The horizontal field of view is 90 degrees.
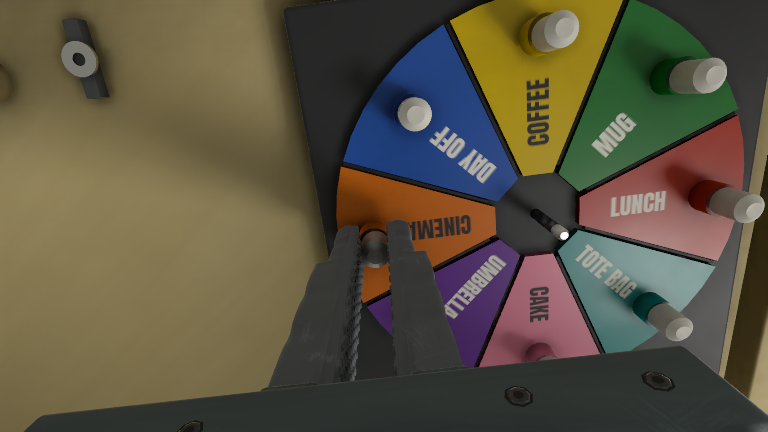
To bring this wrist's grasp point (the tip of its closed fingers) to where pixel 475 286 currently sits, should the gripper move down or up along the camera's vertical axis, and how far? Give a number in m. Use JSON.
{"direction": "down", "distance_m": 0.028}

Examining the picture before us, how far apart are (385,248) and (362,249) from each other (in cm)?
1.2

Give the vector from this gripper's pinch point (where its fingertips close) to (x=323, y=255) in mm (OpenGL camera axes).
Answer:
(-35, -11, -43)

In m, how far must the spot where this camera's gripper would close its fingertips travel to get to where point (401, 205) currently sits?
0.027

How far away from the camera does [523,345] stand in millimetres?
246

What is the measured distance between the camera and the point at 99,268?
252 millimetres

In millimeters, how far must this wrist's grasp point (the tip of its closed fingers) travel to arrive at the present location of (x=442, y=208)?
44

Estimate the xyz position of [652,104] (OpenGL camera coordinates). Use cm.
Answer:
(14.1, 5.9, -20.2)

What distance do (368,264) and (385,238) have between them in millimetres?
17

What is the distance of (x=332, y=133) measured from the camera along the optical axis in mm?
210

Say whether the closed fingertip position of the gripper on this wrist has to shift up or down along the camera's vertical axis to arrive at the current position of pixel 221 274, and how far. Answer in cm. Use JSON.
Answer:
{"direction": "down", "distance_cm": 2.4}

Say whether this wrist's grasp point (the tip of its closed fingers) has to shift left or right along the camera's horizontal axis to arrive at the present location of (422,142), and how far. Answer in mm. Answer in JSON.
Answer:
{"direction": "right", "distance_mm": 25}

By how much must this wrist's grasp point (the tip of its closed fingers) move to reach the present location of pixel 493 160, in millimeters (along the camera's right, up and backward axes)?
(65, 45, -3)

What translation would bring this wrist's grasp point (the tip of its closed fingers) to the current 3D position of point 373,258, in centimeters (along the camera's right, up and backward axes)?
(-0.1, -0.6, 1.3)

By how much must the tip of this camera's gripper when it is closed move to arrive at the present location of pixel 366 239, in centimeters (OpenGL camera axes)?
(-0.4, 0.3, 0.6)

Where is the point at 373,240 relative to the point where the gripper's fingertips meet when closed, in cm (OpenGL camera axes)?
(-0.1, 0.3, 1.2)

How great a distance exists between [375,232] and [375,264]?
0.063 feet

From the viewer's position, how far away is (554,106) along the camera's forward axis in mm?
202

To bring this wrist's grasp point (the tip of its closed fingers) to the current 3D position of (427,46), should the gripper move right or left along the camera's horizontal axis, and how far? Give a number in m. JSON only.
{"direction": "right", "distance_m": 0.027}

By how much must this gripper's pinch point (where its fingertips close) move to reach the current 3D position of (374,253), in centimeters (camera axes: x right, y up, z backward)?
(0.0, -0.4, 1.4)
